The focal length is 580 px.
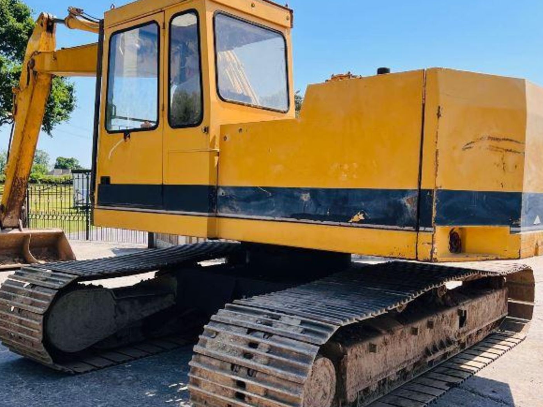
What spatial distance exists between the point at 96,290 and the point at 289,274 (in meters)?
1.85

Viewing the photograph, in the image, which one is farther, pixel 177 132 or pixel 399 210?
pixel 177 132

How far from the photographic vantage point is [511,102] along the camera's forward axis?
3.91 meters

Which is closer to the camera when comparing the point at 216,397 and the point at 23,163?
the point at 216,397

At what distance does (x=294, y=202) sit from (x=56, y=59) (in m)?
4.94

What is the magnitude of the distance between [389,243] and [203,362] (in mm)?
1423

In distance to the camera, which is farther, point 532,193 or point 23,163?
point 23,163

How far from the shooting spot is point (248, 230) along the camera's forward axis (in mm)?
4666

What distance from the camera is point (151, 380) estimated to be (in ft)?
16.5

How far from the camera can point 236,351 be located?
3563mm

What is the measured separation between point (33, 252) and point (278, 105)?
752cm

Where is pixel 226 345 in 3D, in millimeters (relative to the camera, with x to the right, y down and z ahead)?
(-283, 887, 3612)

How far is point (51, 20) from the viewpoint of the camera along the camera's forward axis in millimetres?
8439

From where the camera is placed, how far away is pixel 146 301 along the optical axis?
6.07 m

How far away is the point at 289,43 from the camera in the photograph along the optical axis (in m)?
5.98

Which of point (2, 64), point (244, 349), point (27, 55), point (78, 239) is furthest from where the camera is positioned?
point (2, 64)

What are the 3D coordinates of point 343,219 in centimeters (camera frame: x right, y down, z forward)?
(51, 12, 409)

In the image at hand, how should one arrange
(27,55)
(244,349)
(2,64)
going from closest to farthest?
(244,349), (27,55), (2,64)

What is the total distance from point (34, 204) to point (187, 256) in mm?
27084

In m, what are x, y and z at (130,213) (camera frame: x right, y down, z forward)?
(-1.34, 0.09, 5.54)

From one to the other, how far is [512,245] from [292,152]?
1.67 m

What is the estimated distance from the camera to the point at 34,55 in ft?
27.5

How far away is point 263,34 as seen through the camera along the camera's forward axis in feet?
18.6
